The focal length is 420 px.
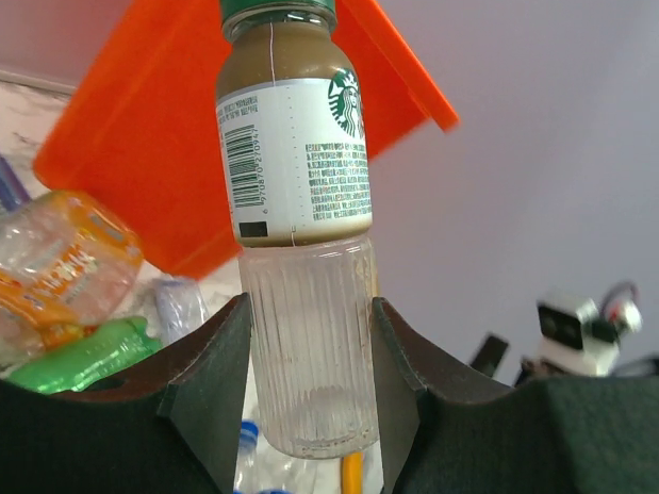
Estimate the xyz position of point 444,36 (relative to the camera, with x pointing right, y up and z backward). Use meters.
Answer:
(0.204, 0.373, -0.740)

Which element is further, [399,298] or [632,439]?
[399,298]

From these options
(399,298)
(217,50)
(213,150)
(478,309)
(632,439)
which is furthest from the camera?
(399,298)

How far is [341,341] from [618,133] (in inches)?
28.60

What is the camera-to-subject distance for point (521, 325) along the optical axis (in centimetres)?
75.5

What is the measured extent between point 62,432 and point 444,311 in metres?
0.81

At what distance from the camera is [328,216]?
13.3 cm

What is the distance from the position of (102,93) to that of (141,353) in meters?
0.25

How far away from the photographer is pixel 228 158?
139 mm

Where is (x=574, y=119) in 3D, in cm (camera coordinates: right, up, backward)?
(40.3, 20.9, -68.2)

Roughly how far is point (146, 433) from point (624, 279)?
0.81 m

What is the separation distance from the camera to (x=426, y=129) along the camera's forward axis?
2.539 ft

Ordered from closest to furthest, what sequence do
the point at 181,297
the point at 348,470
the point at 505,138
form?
the point at 181,297 → the point at 348,470 → the point at 505,138

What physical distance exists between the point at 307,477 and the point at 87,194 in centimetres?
41.6

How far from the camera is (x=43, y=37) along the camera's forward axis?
501 mm

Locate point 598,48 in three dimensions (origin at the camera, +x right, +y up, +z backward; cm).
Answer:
(42.7, 31.5, -65.8)

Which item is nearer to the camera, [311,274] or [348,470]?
[311,274]

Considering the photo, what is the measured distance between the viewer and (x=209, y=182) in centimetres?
44.1

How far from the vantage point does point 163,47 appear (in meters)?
0.36

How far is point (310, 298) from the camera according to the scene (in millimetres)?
138

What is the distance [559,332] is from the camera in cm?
36.0

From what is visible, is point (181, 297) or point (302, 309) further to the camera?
point (181, 297)

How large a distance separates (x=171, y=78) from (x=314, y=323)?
329mm
